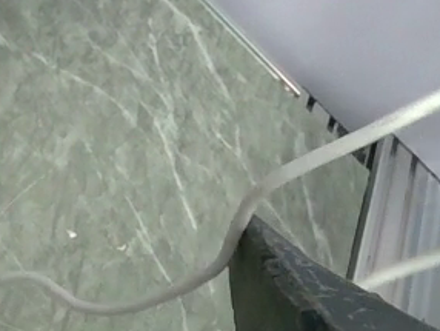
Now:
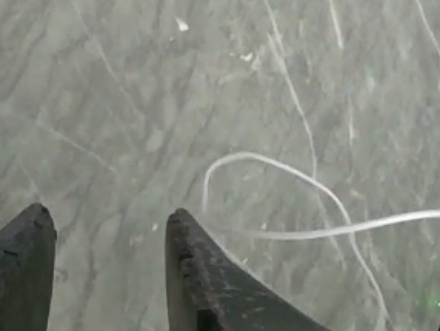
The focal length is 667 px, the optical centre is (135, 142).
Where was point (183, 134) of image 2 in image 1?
[80, 307]
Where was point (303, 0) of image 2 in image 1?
[161, 201]
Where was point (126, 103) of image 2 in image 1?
[37, 292]
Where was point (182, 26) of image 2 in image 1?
[71, 235]
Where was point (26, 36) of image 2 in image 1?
out of view
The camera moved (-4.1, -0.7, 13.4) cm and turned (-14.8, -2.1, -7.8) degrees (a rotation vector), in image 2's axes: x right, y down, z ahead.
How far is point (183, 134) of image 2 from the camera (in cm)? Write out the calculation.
Match in image 1: (80, 307)
Lens distortion: small
Corrected for the turn = (80, 307) rotated by (14.8, 2.1, 7.8) degrees = (96, 125)
Parallax in x = 96 - 183 = -87 px
Pixels from centre = 96 - 135 = -39 px
Depth = (focal length × move right - pixels from centre × move ahead) / parallax = (667 × (-4.1) - (-39) × 13.4) / (-87) = (-2734.7 - (-522.6)) / (-87) = -2212.1 / (-87) = 25.4 cm
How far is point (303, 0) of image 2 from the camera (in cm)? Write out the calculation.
Match in image 1: (161, 201)
Lens distortion: small
Corrected for the turn = (161, 201) rotated by (14.8, 2.1, 7.8) degrees = (189, 33)
Parallax in x = 189 - 303 = -114 px
Pixels from centre = 189 - 135 = 54 px
Depth = (focal length × move right - pixels from centre × move ahead) / parallax = (667 × (-4.1) - 54 × 13.4) / (-114) = (-2734.7 - 723.6) / (-114) = -3458.3 / (-114) = 30.3 cm
